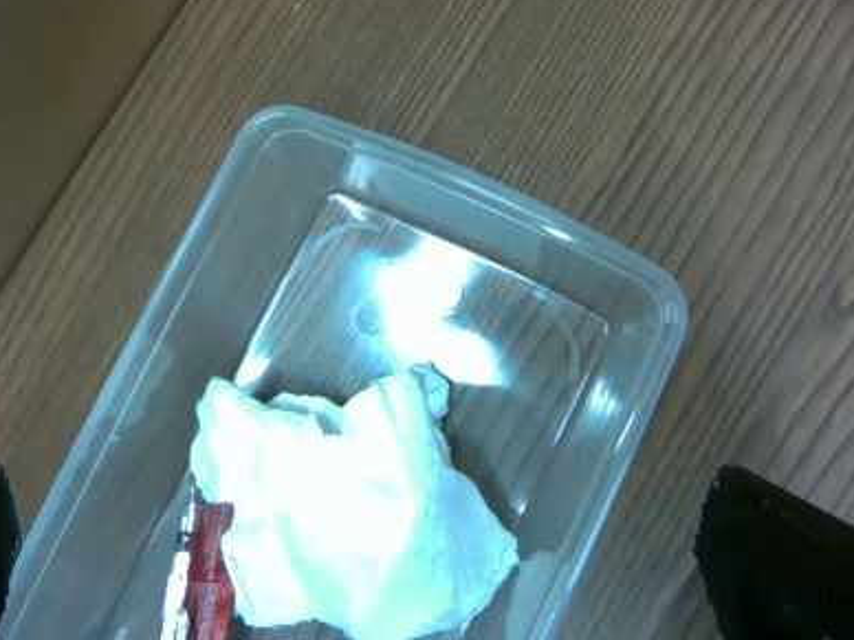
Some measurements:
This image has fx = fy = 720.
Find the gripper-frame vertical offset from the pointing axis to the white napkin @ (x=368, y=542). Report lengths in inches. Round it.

It's 7 inches down.

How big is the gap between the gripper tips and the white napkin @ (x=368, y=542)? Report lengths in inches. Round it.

Estimated at 9 inches.

